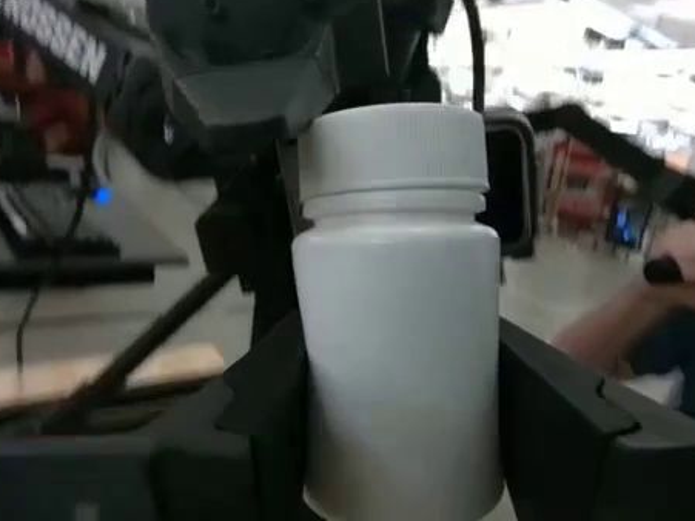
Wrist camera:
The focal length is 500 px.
The lateral shift required before the jaws line up with the pill bottle seen at 396,321 is 3 mm to the left.
In the gripper frame, the vertical correction needed to align with the pill bottle seen at 396,321 is 18 mm up.
